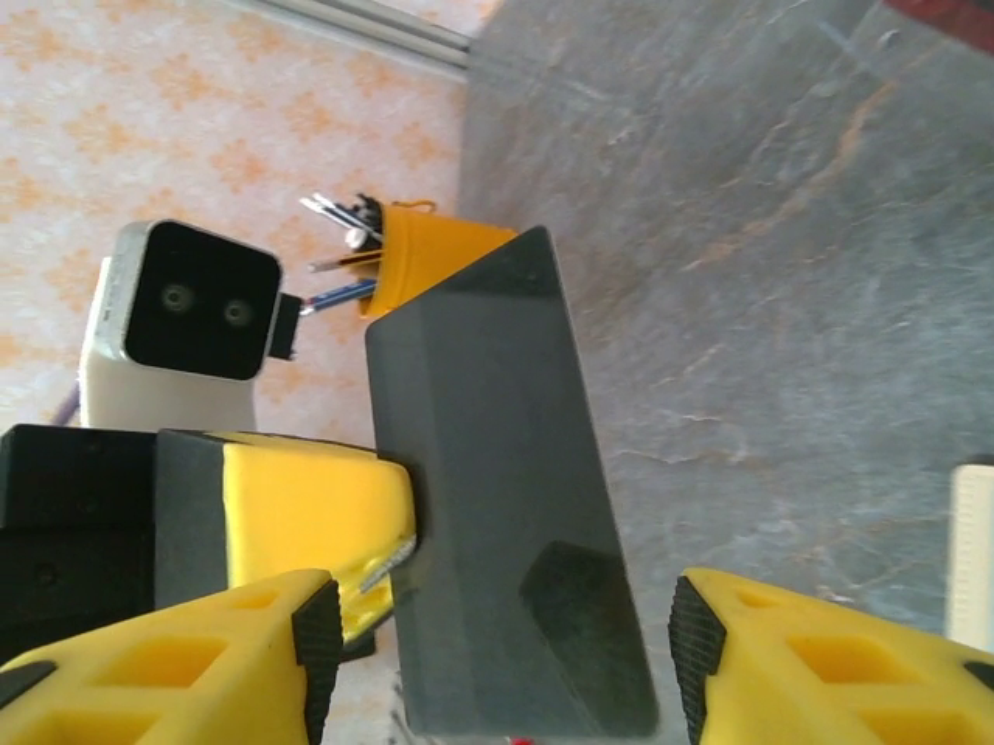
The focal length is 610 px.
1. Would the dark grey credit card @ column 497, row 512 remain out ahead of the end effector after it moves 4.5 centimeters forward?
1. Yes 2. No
2
